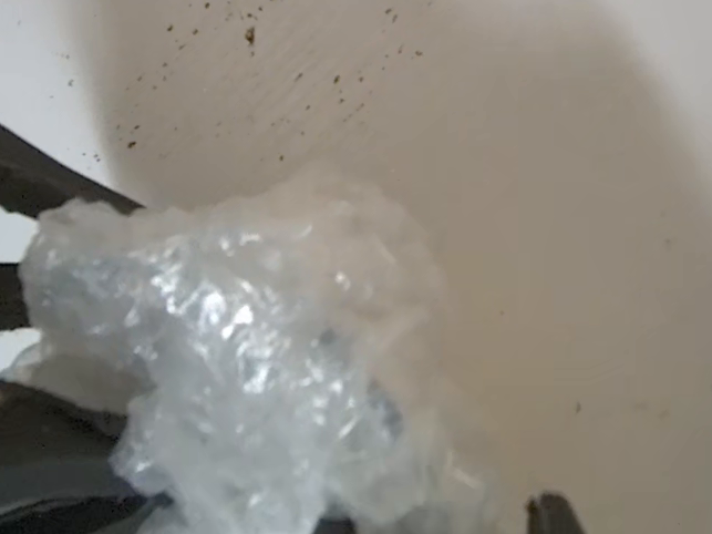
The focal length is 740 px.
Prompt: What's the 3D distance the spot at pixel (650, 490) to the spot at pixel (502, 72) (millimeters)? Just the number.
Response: 79

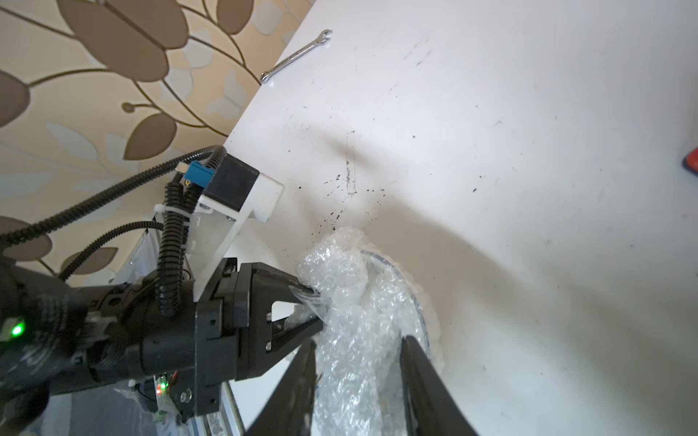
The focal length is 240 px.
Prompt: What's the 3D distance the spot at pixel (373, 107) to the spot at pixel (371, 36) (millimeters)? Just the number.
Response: 126

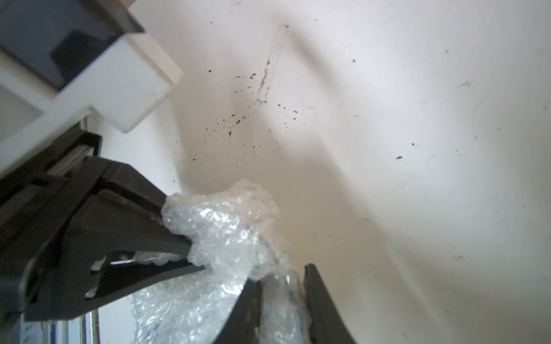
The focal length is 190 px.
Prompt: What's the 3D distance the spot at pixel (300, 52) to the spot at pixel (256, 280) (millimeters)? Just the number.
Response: 179

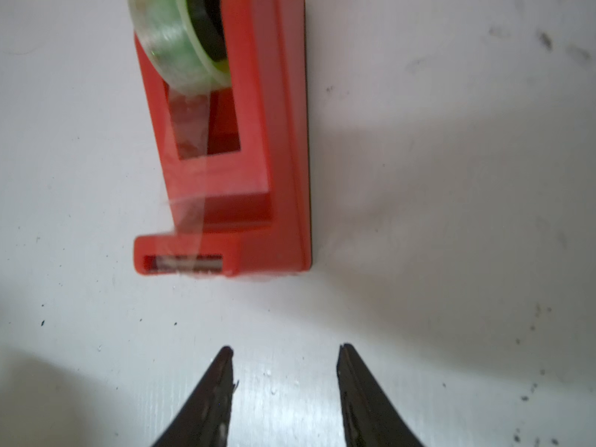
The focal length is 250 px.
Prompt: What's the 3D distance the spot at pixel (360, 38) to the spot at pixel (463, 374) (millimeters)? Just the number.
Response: 166

